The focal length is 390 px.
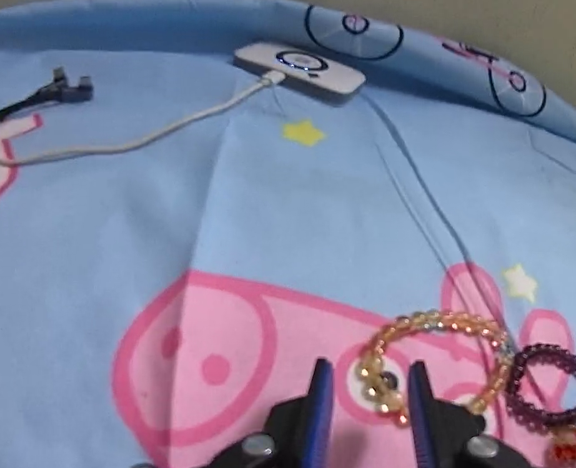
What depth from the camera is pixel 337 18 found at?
269mm

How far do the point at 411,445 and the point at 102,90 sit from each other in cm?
27.2

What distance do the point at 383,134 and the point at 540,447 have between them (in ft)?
0.679

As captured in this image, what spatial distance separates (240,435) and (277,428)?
0.133ft

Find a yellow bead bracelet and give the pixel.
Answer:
[441, 363]

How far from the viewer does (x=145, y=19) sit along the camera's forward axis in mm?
262

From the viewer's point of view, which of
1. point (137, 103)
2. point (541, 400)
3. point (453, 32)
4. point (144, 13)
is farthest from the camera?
point (453, 32)

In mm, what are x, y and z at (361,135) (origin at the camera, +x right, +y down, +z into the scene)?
(45, -64, 240)

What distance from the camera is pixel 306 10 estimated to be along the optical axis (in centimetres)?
26.7

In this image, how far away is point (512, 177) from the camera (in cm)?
24.9

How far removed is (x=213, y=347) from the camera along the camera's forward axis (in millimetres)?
135

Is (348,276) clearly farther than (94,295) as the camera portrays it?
Yes

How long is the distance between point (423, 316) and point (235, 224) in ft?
0.305

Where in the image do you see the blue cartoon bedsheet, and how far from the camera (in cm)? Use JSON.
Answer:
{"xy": [50, 263], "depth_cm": 14.5}

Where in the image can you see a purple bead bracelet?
[553,385]

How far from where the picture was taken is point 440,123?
27.2cm

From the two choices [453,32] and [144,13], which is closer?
[144,13]

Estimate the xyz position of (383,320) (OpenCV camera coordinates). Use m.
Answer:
(0.040, 0.036, 0.154)

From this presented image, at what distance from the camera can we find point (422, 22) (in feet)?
0.923

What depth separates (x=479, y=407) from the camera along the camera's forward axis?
0.432 feet
